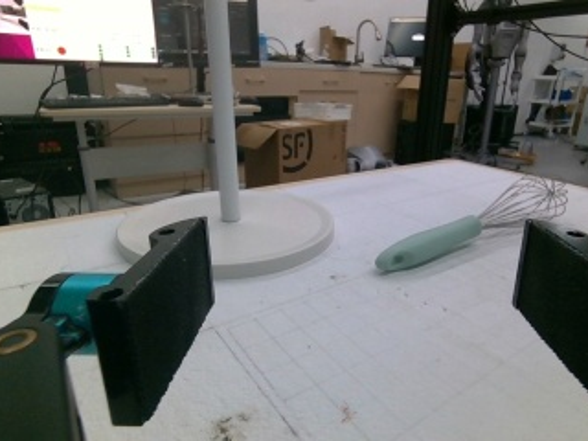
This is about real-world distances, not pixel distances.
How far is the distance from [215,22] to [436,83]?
51.01 inches

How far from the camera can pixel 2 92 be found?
8.823 ft

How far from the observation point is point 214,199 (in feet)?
1.59

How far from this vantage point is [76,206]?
7.697 ft

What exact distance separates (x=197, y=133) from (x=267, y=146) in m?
0.61

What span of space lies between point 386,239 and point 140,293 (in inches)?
13.84

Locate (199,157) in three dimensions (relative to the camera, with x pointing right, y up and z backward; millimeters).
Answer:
(-504, 342, -2193)

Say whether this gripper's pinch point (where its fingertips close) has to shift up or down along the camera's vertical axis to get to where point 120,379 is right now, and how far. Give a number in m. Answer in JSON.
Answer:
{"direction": "down", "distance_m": 0.019}

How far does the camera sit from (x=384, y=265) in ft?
1.08

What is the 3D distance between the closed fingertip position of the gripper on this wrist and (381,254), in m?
0.23

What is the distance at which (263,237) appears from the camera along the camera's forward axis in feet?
1.22

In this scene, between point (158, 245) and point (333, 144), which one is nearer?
point (158, 245)

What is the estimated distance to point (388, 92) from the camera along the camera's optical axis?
344.6cm

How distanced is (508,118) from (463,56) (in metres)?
0.78

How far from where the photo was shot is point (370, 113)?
3396 millimetres

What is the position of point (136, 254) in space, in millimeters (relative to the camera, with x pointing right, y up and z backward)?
(-130, -28, -342)

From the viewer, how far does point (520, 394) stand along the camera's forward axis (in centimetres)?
20.3

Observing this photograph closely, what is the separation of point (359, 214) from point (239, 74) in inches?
99.65

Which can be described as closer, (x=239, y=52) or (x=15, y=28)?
(x=15, y=28)

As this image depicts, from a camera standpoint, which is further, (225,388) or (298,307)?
(298,307)

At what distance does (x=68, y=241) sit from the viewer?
1.276ft

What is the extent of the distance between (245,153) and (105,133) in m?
0.81

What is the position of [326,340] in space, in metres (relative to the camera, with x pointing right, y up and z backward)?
(0.020, -0.075, -0.249)

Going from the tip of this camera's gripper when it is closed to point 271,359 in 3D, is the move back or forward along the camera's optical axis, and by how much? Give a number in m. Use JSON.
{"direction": "forward", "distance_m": 0.120}

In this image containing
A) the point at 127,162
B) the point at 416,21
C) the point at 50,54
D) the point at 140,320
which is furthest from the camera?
the point at 416,21

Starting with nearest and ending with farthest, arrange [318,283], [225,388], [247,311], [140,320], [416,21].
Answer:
1. [140,320]
2. [225,388]
3. [247,311]
4. [318,283]
5. [416,21]

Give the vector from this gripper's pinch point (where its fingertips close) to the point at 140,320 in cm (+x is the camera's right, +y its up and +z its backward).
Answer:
(-4.5, -1.0, 4.2)
